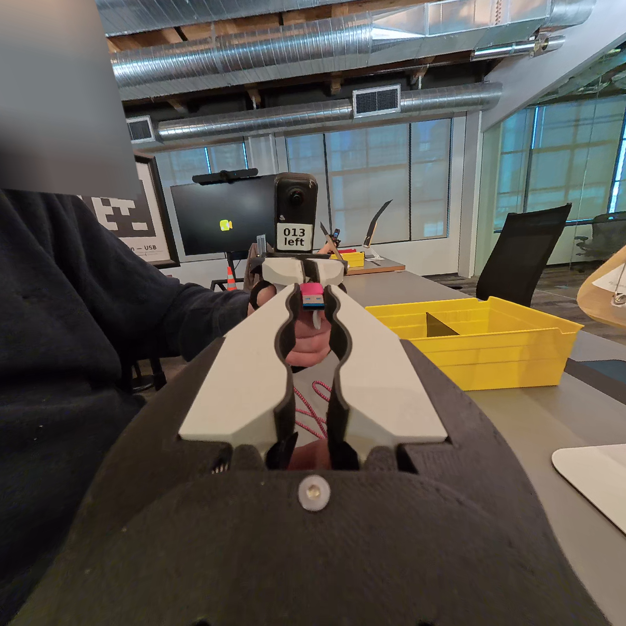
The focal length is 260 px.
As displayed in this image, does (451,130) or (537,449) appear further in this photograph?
(451,130)

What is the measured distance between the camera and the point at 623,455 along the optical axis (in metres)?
0.280

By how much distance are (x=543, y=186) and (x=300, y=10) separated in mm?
4654

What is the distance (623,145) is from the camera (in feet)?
14.090

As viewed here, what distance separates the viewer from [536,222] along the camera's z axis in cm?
111.7

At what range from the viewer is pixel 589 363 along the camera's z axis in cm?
47.0

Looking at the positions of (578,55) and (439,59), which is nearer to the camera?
(578,55)

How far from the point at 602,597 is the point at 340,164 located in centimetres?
552.7

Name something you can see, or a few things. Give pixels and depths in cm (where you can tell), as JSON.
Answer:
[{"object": "yellow bin", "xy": [474, 345], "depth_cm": 38.8}, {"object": "cable", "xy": [311, 411]}, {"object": "plug", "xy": [311, 294], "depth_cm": 14.9}]

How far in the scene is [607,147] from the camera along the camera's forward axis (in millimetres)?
4356

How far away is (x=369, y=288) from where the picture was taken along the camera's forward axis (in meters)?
1.405

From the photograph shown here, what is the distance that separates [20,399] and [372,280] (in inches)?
61.94

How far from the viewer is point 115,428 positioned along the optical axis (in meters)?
0.300

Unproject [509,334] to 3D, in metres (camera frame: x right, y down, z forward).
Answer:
(0.284, 0.030, 0.380)

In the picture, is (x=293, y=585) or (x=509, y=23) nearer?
(x=293, y=585)

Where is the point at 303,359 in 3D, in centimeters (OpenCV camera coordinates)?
(-0.9, 4.6, 26.1)

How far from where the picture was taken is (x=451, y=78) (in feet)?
13.463

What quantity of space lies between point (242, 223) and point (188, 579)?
4120mm
